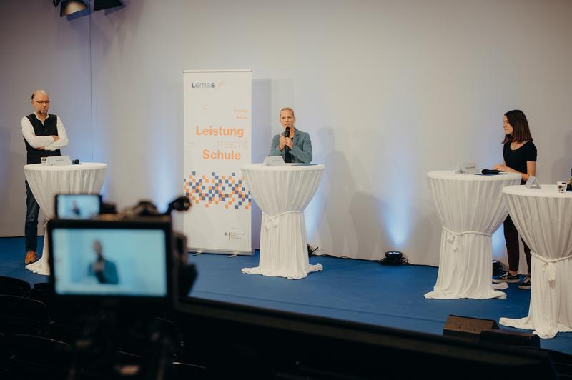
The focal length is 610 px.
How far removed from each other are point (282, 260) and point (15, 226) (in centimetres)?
407

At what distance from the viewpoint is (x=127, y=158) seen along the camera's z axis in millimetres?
7809

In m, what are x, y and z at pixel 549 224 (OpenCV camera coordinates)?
(1.74, 0.23, 4.04)

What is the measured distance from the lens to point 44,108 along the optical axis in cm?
621

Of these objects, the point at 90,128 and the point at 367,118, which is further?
the point at 90,128

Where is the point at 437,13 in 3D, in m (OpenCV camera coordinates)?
(1.53, -1.78, 6.17)

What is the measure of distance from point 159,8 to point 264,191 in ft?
10.4

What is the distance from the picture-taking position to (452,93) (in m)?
6.16

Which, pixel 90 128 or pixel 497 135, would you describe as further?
pixel 90 128

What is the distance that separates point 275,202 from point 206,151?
5.05ft

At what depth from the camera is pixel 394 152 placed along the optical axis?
6484 millimetres

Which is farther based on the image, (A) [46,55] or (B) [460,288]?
(A) [46,55]

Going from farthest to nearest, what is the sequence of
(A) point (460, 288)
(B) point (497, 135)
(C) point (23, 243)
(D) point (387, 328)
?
(C) point (23, 243) > (B) point (497, 135) > (A) point (460, 288) > (D) point (387, 328)

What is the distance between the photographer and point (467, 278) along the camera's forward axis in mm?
5000

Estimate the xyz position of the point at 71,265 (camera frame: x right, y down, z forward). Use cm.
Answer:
(-51, 18, 146)

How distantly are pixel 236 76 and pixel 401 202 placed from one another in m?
2.24

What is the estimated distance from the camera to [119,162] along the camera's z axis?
7.88 metres

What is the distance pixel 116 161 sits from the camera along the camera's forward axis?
7.89 metres

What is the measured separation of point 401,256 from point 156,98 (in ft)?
11.6

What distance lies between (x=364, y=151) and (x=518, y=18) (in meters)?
1.99

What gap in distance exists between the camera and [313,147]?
6.88 m

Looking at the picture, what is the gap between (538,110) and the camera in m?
5.80

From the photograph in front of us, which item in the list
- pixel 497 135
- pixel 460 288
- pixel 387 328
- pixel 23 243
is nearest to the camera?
pixel 387 328
